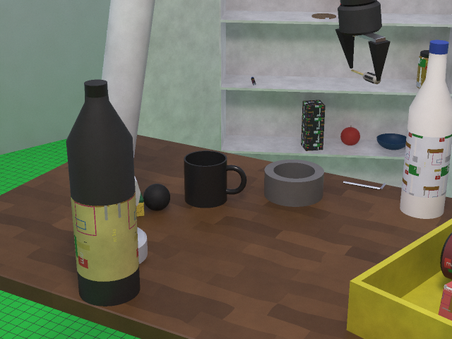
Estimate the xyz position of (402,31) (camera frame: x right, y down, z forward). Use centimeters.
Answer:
(69.2, -54.0, 301.6)

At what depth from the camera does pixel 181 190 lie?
1.448 metres

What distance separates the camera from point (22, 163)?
368.4cm

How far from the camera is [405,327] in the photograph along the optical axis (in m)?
0.952

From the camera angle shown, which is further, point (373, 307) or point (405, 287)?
point (405, 287)

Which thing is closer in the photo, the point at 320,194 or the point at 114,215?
the point at 114,215

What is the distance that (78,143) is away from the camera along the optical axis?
3.271 ft

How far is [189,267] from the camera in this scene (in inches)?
46.47

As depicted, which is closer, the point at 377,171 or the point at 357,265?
the point at 357,265

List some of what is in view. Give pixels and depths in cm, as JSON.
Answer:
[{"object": "bottle", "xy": [429, 141], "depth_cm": 128.2}]

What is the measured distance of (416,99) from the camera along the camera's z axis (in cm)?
128.8

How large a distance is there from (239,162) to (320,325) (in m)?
0.594

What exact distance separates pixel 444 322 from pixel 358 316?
12.7 centimetres

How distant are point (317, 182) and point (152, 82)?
1460 millimetres

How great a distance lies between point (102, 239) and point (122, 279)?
0.233ft

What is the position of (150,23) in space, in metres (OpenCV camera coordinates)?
(-0.105, -0.203, 1.075)

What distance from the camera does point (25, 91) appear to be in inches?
148.57

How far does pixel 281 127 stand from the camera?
3219 mm
